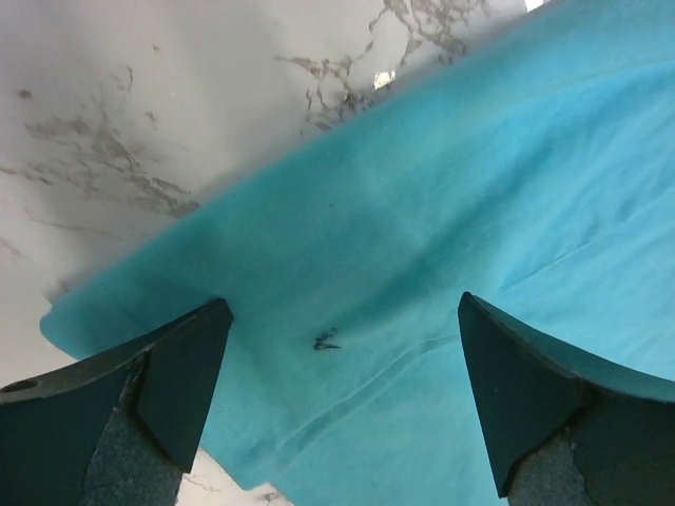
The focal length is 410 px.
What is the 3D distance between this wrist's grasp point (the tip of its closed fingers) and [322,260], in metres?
0.02

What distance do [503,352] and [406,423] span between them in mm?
112

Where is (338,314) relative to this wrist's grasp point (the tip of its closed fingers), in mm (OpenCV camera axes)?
(0, 5, 13)

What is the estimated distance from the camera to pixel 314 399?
179 mm

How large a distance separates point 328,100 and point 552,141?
86 mm

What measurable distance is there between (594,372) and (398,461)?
16.2 cm

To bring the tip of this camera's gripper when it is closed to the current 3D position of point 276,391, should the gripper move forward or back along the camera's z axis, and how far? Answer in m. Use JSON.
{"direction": "forward", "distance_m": 0.024}

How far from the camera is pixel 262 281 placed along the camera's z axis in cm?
15.0

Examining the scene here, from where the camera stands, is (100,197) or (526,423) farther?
(100,197)

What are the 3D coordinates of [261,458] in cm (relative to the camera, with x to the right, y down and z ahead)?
(-3.7, 9.2, 18.5)

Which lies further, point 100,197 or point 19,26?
point 100,197

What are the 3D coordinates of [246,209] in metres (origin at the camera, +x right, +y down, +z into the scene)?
(-0.032, -0.015, 0.136)

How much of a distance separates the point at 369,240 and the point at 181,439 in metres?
0.09

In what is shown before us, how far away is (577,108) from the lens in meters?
0.15

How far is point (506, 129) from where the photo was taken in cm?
14.5

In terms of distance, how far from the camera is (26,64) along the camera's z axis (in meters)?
0.11

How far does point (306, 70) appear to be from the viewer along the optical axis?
124 millimetres

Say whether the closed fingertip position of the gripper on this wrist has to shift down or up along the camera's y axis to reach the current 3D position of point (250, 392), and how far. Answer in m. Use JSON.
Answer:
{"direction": "down", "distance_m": 0.039}

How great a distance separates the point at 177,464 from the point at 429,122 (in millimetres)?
125

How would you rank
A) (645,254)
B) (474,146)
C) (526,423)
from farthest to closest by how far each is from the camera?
(645,254) > (474,146) > (526,423)

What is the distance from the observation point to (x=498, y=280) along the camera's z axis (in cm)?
17.6

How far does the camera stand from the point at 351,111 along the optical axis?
0.13 meters

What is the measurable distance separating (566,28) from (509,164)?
0.05 metres

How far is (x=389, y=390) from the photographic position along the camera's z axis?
0.19 metres

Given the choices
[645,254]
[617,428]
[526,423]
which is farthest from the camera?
[645,254]

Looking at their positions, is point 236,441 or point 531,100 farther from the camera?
point 236,441

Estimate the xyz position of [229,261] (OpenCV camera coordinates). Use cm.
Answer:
(-3.9, 0.3, 14.3)
